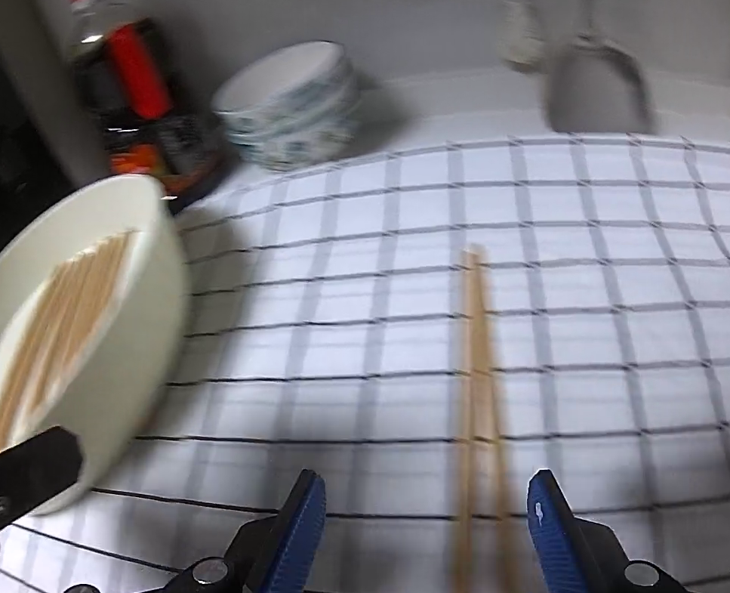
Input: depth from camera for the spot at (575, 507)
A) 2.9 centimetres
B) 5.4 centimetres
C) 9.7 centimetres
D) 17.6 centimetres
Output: D
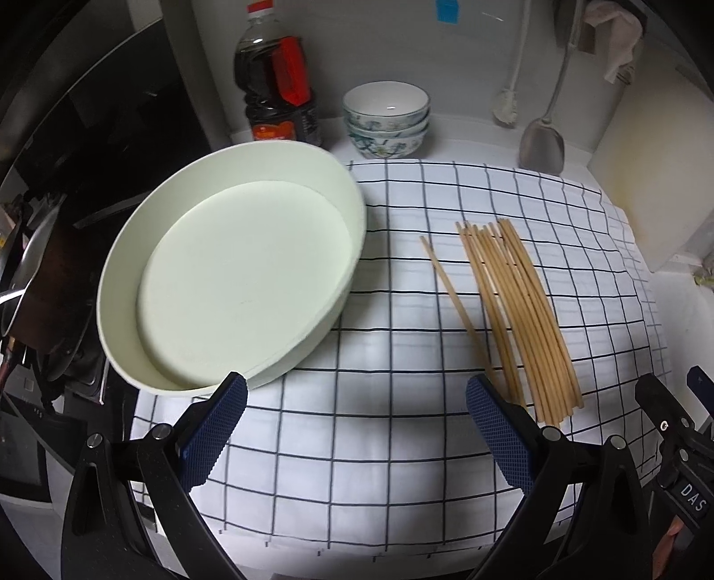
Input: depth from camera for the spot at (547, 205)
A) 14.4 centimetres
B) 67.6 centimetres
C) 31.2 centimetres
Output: C
